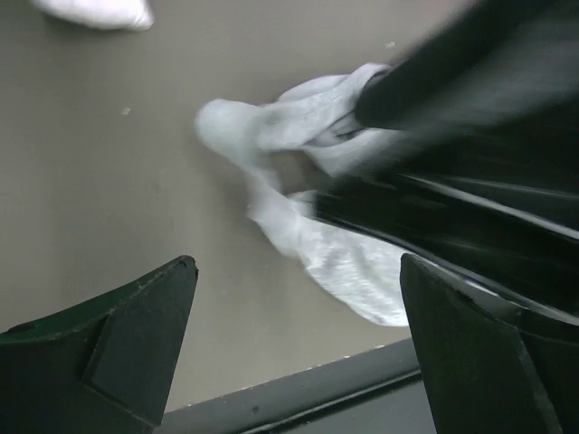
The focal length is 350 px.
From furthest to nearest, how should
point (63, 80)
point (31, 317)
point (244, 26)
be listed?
point (244, 26) > point (63, 80) > point (31, 317)

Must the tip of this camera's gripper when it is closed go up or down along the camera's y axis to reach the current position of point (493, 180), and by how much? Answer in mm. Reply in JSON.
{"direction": "up", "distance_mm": 28}

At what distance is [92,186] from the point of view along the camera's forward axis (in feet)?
0.84

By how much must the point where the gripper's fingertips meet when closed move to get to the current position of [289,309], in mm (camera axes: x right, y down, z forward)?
(-4, 58, 148)

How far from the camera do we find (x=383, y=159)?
0.304ft

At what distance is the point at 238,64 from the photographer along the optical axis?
310 millimetres

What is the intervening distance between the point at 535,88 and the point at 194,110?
0.27 metres

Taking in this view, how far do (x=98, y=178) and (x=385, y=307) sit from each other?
0.26m

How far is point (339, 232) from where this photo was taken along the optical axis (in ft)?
0.99

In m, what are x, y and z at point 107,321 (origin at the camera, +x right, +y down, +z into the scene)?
(-0.044, 0.024, 0.082)

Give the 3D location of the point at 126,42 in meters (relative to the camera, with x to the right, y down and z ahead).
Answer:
(-0.134, -0.140, 0.278)

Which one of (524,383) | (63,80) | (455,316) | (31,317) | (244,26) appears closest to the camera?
(524,383)

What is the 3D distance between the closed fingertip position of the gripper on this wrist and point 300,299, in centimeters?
16.1

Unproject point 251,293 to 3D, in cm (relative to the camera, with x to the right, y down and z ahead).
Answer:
(-3.5, 6.1, 28.7)

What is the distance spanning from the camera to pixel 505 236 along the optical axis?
0.09 meters

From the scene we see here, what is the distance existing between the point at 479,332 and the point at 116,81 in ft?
0.96

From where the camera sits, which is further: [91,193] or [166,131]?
[166,131]

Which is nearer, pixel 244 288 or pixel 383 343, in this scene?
pixel 244 288

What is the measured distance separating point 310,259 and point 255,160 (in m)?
0.10

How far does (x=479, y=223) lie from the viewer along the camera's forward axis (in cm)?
8.9

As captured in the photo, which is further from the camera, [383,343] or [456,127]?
[383,343]

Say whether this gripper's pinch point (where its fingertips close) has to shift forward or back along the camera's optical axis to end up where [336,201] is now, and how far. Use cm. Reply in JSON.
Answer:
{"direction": "back", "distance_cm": 4.1}

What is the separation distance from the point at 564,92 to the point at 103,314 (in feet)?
0.36

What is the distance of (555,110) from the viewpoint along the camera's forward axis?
0.07 m

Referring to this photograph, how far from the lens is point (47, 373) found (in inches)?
2.47

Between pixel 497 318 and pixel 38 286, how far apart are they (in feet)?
0.88

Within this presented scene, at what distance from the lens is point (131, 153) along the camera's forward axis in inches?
10.56
